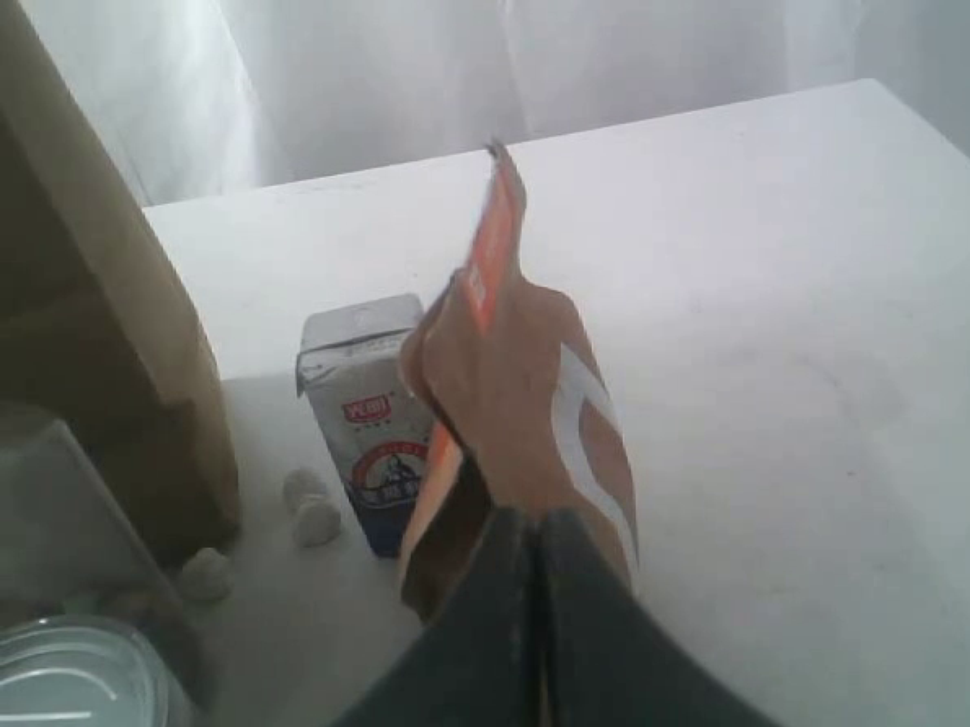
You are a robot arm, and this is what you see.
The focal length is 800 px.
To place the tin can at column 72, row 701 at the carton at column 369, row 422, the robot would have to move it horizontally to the right in the image.
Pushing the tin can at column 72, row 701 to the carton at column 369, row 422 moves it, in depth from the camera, farther
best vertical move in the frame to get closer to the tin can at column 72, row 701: down
